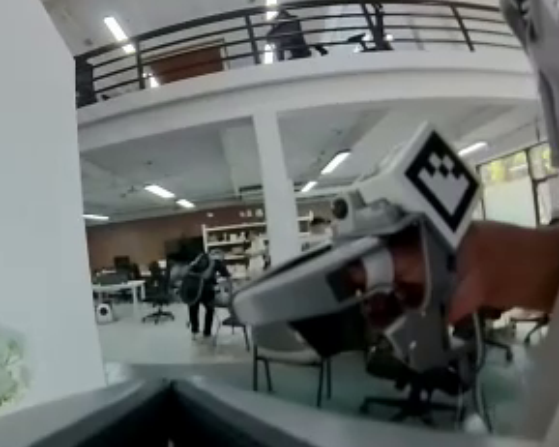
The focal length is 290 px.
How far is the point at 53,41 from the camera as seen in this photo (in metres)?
0.76

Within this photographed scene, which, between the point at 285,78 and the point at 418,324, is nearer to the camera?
the point at 418,324

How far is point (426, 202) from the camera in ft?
0.65

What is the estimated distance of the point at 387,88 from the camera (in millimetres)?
2952

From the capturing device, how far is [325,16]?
327.3 centimetres

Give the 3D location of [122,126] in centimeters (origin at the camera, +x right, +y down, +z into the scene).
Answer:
(-158.0, -107.4, 270.2)

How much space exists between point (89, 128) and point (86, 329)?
274.5cm

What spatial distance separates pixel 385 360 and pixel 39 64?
2078 millimetres

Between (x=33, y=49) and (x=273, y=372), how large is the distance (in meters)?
2.68

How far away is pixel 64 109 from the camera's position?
824 millimetres

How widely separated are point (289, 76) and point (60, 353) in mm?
2916

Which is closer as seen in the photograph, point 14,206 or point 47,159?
point 14,206

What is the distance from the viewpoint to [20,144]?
54.6 centimetres

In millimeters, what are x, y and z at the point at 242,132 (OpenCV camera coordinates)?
(-372, -1022, 3254)

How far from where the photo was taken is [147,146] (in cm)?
317.4

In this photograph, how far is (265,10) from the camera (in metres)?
3.13

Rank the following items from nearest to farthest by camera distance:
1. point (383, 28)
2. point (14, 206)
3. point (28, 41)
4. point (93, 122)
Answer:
point (14, 206) < point (28, 41) < point (93, 122) < point (383, 28)

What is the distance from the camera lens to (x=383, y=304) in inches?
8.35

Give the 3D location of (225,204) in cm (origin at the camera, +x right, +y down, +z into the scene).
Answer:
(-100.9, -37.7, 558.2)

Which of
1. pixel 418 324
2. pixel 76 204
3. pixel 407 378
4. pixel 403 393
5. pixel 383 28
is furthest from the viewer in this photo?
pixel 383 28

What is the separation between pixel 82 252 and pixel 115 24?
4.98m

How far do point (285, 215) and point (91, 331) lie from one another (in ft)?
6.82
